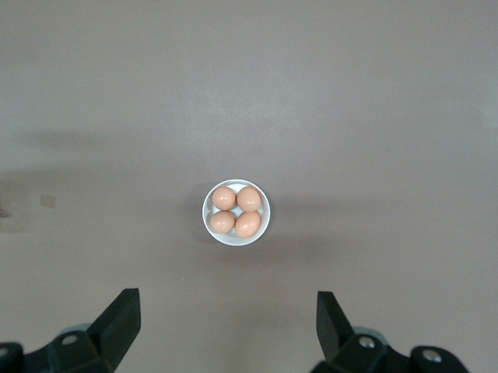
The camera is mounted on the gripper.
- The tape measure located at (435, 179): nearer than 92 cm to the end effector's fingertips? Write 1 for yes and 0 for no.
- This image doesn't seem to have a tape measure in it.
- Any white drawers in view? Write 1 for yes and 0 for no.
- 0
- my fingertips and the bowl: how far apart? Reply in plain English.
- About 37.9 cm straight-line.
